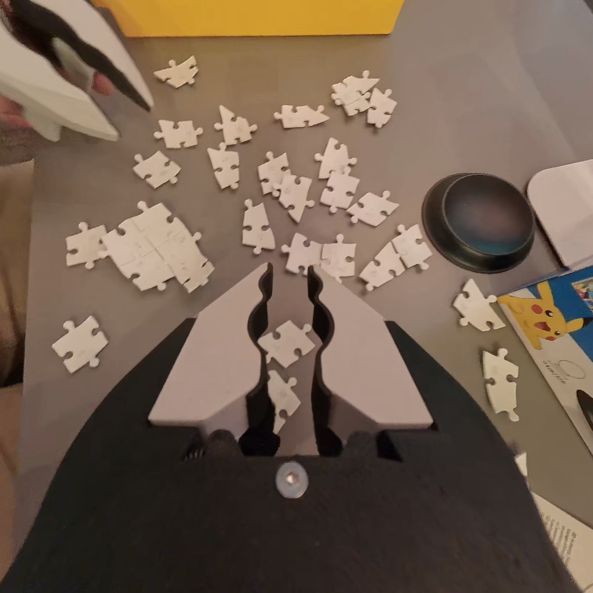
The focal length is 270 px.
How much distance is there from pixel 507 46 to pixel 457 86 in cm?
8.4

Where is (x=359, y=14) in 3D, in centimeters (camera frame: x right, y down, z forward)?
(6.0, -26.9, 25.8)

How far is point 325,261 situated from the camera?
210 mm

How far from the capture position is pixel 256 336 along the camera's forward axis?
0.102 m

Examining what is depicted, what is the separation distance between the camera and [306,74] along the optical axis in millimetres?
260

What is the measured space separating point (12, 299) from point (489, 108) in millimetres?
496

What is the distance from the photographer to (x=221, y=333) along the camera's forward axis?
0.087m

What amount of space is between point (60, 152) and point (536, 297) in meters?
0.378

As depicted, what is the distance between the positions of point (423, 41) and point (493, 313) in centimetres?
28.4

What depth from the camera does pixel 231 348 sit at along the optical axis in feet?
0.269

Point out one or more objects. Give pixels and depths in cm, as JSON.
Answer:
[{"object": "blue puzzle box", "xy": [561, 320], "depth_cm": 17.0}, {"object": "yellow box", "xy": [247, 2], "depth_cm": 24.0}, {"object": "black round stand", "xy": [479, 222], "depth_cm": 21.4}, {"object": "printed sheet", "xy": [568, 547], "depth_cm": 17.1}]

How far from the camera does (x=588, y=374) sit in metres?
0.167

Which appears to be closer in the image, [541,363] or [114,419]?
[114,419]

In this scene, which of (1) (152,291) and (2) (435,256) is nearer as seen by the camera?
(1) (152,291)

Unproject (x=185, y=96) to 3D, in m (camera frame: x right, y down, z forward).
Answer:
(-0.103, -0.184, 0.245)

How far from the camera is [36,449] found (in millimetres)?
168

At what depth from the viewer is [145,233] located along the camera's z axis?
8.02 inches

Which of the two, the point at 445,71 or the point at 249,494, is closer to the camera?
the point at 249,494
